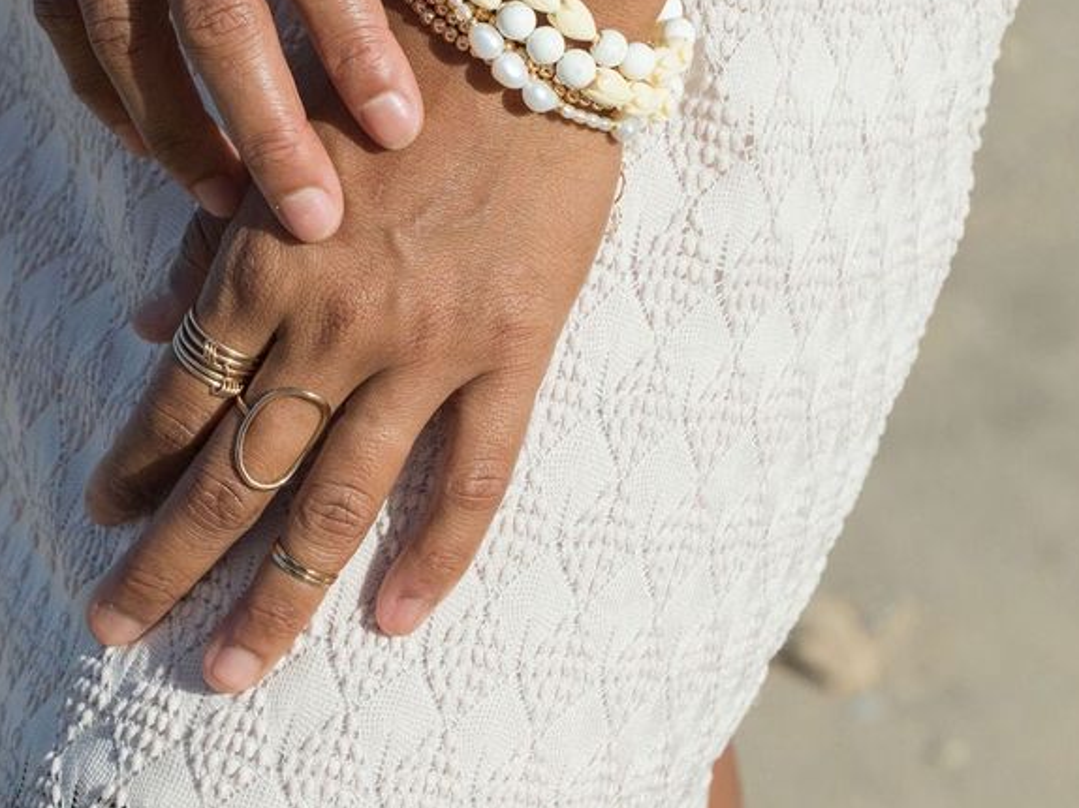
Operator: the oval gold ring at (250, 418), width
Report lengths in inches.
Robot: About 0.7 in, judging by the image.
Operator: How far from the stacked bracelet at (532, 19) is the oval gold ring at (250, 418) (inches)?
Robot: The distance is about 3.8 in.
